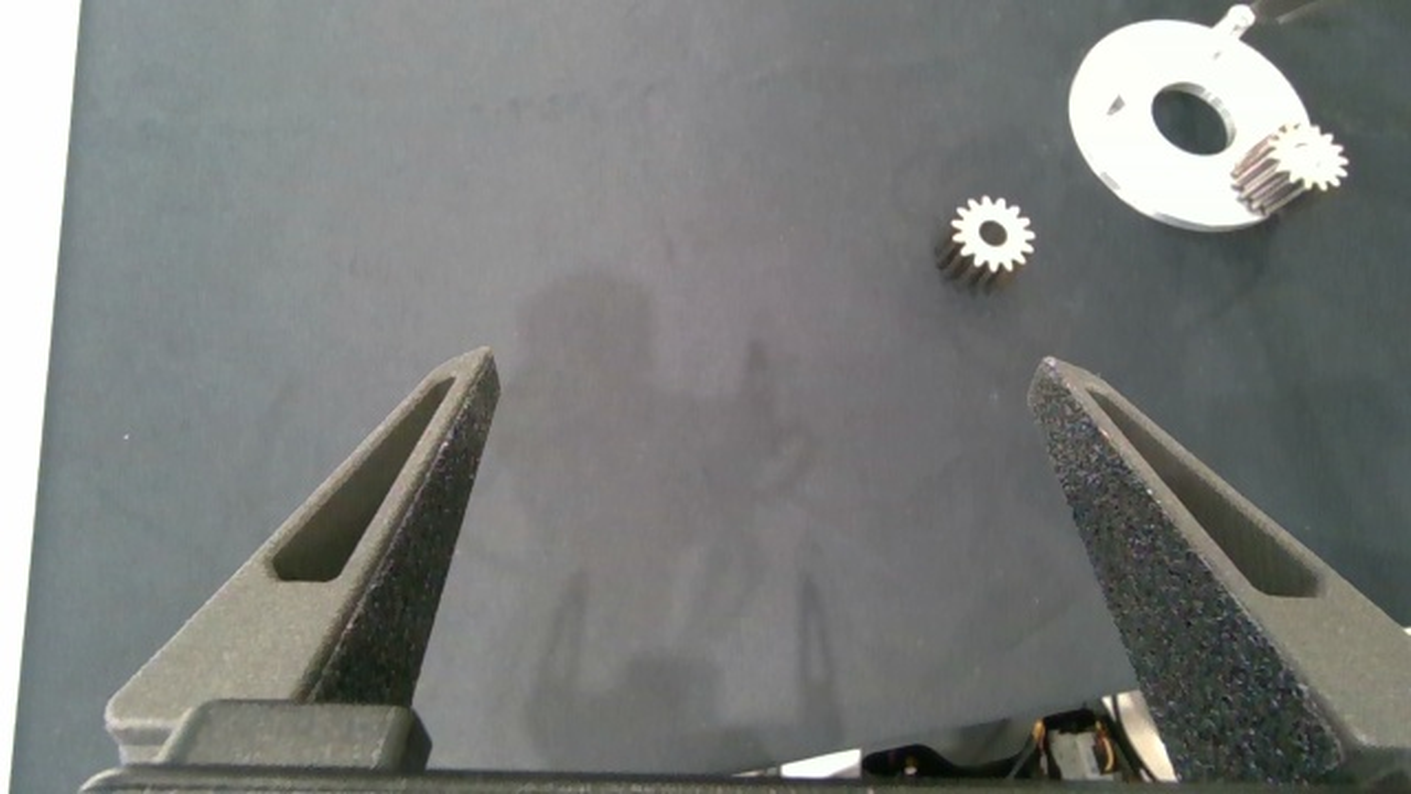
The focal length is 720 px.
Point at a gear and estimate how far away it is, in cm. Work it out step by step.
Position in the image: (1295, 164)
Endpoints: (1273, 132), (1300, 195)
Apparent size = √((1300 − 1273)² + (195 − 132)²) = 69 px
Physical size ≈ 3.7 cm
Depth = focal length × physical size ÷ apparent size = 720 × 3.7 ÷ 69 = 38.6 cm
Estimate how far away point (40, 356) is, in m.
0.33
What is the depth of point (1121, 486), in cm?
9.8
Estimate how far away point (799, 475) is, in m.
0.34
